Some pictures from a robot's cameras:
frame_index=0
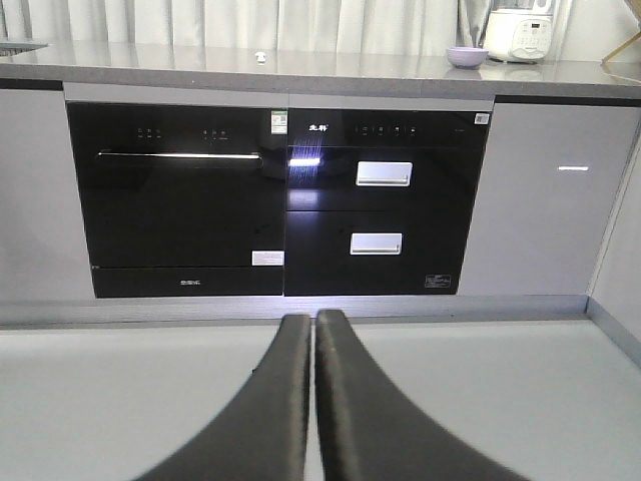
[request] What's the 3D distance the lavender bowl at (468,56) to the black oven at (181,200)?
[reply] Looks like 1.0 metres.
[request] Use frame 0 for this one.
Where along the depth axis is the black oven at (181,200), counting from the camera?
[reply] Close to 1.5 metres.
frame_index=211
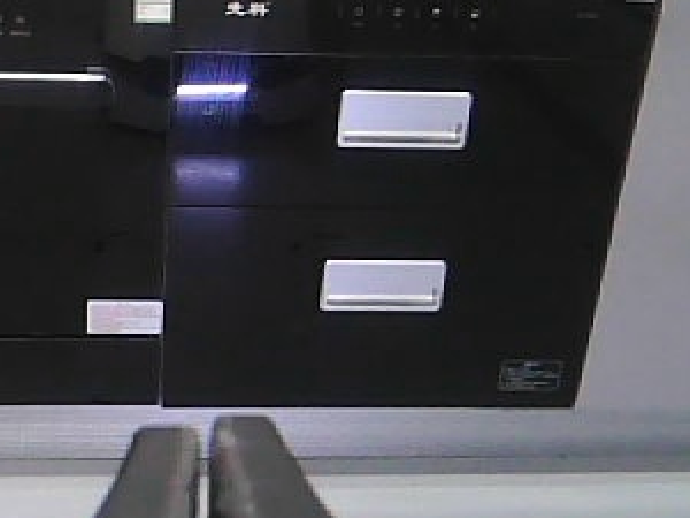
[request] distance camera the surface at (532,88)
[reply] The surface at (532,88) sits about 1.5 metres away.
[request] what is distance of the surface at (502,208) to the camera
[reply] I'd say 1.5 metres.
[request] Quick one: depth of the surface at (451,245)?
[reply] Looks like 1.6 metres.
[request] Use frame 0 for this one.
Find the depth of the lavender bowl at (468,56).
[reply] It's 1.6 metres away.
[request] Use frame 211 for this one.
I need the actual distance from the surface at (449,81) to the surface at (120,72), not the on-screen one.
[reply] roughly 0.4 metres
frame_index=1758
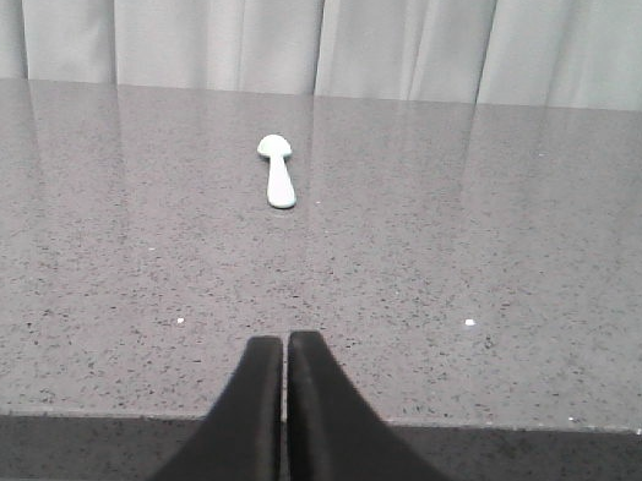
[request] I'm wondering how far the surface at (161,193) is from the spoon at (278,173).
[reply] Around 0.1 metres.
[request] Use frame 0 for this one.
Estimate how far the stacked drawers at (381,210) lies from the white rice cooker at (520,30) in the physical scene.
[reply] Just about 0.8 metres.
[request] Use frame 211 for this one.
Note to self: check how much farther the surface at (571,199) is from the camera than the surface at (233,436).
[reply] 1.4 metres more distance.
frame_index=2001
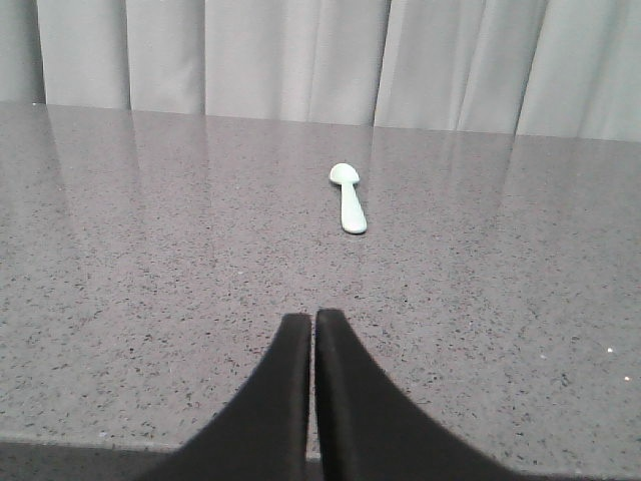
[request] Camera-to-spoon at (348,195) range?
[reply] Depth: 0.5 metres.
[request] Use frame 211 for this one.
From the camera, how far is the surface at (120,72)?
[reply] Close to 1.4 metres.
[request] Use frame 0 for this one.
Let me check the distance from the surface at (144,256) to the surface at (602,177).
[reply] 1.4 metres
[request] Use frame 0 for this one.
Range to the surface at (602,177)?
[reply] Roughly 1.6 metres from the viewpoint.
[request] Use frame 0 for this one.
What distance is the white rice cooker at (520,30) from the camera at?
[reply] 1.8 metres, roughly.
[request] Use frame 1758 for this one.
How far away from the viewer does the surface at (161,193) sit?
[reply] Looks like 0.5 metres.
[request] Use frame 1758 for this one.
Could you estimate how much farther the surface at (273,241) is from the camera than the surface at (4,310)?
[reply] 0.1 metres more distance.
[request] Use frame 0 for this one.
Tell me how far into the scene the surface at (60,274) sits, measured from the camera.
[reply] Roughly 1.5 metres.
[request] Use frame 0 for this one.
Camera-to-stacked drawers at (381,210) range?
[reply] Maybe 1.6 metres.
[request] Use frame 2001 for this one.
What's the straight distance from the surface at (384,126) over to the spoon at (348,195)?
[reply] Best guess: 0.4 metres.
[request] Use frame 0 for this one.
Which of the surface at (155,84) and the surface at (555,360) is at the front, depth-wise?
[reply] The surface at (155,84) is closest.
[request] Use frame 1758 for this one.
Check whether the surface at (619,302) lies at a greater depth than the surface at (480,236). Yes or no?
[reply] no
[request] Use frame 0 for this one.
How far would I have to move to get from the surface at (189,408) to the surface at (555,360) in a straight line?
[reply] About 1.1 metres, straight-line.
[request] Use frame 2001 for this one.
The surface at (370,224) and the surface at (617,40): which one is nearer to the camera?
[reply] Going with the surface at (370,224).
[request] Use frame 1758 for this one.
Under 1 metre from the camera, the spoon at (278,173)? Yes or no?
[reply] yes
